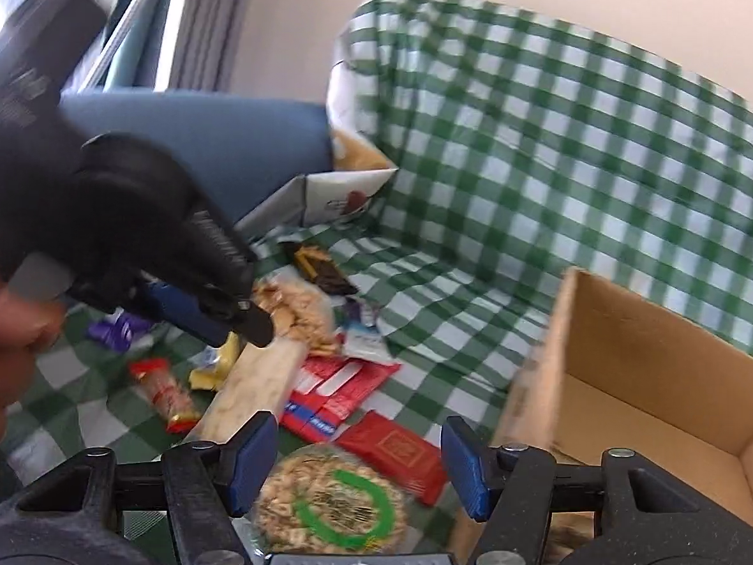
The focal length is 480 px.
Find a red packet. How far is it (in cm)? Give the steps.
Position in the image: (385, 444)
Edge pixels: (355, 424), (444, 485)
Apparent span = √((444 - 355)² + (485 - 424)²) = 108 px
Physical span ≈ 8.5 cm
Distance = focal length · physical span / apparent span = 480 · 8.5 / 108 = 37.8 cm
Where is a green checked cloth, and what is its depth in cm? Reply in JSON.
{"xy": [544, 144], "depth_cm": 60.6}
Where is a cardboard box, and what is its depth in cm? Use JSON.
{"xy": [626, 372], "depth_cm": 41.0}
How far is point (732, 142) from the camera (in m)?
0.494
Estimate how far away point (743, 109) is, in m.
0.483
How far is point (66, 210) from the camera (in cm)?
13.9
